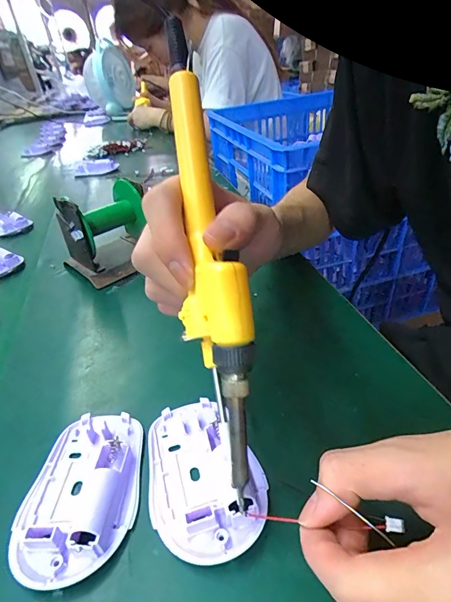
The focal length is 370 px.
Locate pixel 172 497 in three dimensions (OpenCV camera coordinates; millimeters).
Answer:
(-29, 107, 200)

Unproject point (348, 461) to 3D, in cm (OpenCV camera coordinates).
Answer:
(5.4, 7.0, 16.0)

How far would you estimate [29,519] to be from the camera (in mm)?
195

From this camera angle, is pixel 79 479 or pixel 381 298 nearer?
pixel 79 479

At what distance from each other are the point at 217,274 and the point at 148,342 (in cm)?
20.1

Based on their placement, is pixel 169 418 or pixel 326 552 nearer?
pixel 326 552

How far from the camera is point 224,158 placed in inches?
33.72

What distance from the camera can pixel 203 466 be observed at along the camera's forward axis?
0.215 metres

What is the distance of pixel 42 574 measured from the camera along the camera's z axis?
171mm

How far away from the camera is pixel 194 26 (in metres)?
0.965

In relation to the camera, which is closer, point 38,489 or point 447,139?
point 38,489

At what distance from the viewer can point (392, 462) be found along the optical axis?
6.10 inches

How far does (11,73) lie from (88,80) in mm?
1378

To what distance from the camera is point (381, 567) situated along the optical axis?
122 mm

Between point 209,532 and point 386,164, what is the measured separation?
325 millimetres

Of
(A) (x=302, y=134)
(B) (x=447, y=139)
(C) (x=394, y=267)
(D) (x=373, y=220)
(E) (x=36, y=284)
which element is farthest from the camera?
(A) (x=302, y=134)

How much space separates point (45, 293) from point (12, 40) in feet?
8.389

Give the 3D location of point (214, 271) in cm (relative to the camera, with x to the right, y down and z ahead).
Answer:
(-0.5, -1.3, 16.7)

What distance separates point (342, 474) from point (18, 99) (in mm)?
2003

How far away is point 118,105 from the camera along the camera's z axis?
131.1 centimetres

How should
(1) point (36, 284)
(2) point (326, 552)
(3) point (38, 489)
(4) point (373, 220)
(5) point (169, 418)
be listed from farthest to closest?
(1) point (36, 284) > (4) point (373, 220) > (5) point (169, 418) > (3) point (38, 489) > (2) point (326, 552)

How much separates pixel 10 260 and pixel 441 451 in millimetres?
470

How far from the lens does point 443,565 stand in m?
0.109
